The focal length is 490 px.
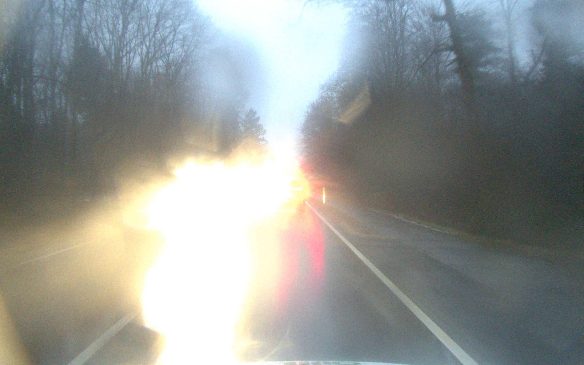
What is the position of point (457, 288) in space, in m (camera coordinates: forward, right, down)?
(7.28, 2.38, 1.54)

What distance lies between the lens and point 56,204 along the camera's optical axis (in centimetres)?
2415

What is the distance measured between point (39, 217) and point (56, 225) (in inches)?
65.7

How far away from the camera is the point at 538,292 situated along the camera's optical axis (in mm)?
7152

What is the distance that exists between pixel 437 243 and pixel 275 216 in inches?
399

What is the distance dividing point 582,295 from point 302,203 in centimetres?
1498

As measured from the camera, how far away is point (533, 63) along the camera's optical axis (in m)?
18.2

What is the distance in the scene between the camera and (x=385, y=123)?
141 ft

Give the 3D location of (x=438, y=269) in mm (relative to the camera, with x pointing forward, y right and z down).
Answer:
(8826, 2540, 1539)

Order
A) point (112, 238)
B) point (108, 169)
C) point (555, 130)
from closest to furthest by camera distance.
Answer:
point (112, 238) → point (555, 130) → point (108, 169)

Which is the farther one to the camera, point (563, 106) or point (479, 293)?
point (563, 106)

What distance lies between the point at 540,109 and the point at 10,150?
67.0 feet

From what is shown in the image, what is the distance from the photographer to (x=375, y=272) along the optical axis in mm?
8247

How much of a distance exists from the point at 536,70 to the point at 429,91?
44.5 ft

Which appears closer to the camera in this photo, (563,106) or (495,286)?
(495,286)

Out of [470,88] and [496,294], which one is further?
[470,88]

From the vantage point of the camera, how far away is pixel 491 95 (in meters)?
23.1

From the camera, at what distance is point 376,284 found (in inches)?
288

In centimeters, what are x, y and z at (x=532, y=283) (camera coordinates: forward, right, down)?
(772, 371, 156)

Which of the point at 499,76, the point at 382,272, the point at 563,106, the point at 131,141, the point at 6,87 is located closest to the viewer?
the point at 382,272

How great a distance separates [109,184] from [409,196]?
22764 millimetres

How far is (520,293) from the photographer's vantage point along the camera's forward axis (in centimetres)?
699

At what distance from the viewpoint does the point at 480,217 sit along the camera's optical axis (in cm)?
2304
